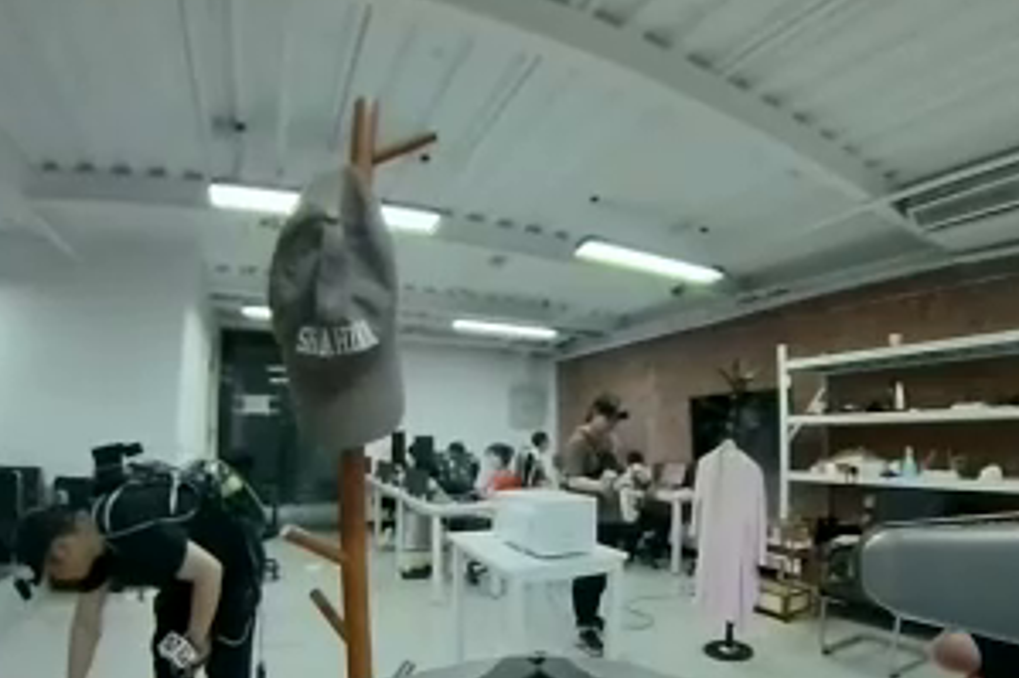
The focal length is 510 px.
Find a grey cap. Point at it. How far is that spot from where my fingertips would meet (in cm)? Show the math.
Where the fingertips would meet: at (560, 648), depth: about 11.0 cm
Grey cap: at (335, 281), depth: about 45.4 cm
Ahead = object depth - fingertip depth = 45.4 - 11.0 = 34.4 cm
Right of the fingertips: about -18.4 cm
Down from the fingertips: about -17.5 cm
Total distance = sqrt(ahead^2 + right^2 + down^2) = sqrt(34.4^2 + (-18.4)^2 + (-17.5)^2) = 42.8 cm
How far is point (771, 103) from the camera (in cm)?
208.6
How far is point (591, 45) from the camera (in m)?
1.618
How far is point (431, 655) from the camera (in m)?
2.762
